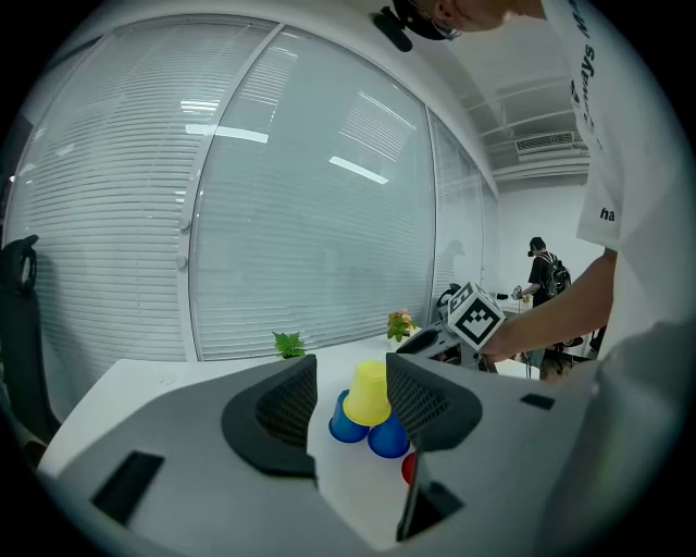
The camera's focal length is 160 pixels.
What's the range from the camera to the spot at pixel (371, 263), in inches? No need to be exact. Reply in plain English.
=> From where the picture was taken, the spot at pixel (371, 263) is about 25 inches away.
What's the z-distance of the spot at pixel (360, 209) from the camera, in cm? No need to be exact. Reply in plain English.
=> Seen from the camera, the spot at pixel (360, 209) lies at a depth of 60 centimeters.
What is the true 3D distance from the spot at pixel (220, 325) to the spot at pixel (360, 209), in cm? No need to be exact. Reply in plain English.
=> The straight-line distance between the spot at pixel (220, 325) and the spot at pixel (360, 209) is 61 centimeters.
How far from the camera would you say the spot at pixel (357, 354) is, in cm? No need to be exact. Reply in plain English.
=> Looking through the camera, the spot at pixel (357, 354) is about 53 centimeters away.
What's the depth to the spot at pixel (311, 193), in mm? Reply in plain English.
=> The spot at pixel (311, 193) appears at a camera distance of 496 millimeters.
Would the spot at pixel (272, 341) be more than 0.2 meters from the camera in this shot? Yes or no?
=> yes
